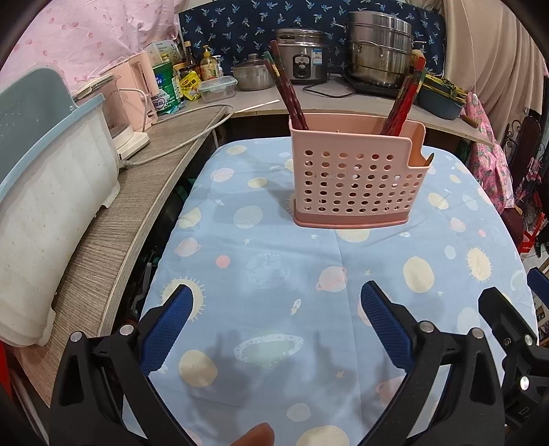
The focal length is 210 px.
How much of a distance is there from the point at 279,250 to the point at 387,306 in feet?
0.674

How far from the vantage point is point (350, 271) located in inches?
9.87

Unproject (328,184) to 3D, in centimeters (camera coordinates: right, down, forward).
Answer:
(6.4, -4.5, 24.7)

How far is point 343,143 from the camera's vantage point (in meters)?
0.200

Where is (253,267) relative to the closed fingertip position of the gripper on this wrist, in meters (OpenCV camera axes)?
(-0.029, 0.024, 0.138)

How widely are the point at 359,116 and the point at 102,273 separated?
39.0 cm

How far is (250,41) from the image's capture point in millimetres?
803

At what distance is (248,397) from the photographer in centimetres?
16.3

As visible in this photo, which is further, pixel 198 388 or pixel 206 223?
pixel 206 223

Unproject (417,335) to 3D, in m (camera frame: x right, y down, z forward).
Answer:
(0.056, 0.044, 0.060)

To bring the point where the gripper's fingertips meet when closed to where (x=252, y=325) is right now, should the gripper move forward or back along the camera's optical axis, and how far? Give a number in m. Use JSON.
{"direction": "forward", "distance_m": 0.088}

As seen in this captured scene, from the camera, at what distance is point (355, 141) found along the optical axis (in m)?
0.195

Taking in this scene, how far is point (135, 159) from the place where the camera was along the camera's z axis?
1.255 feet

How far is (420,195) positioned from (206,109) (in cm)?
59.0

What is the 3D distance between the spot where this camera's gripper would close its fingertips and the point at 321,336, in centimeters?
12.7

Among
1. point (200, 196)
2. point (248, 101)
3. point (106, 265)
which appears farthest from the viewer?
point (248, 101)

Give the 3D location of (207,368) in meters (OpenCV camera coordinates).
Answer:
(-0.075, 0.164, 0.185)

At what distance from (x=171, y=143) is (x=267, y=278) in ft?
1.177

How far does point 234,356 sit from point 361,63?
0.940 metres

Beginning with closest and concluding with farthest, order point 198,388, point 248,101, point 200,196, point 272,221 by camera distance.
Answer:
point 198,388 < point 272,221 < point 200,196 < point 248,101

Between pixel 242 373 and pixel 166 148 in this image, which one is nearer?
pixel 242 373

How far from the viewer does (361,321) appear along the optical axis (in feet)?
0.681

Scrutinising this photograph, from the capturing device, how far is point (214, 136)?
60.3 cm

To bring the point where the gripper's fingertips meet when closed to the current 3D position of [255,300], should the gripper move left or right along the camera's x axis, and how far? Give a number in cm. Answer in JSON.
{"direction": "left", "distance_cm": 2.3}

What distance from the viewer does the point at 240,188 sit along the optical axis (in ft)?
1.229

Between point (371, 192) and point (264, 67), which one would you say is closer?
point (371, 192)

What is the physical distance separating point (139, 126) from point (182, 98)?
0.375 meters
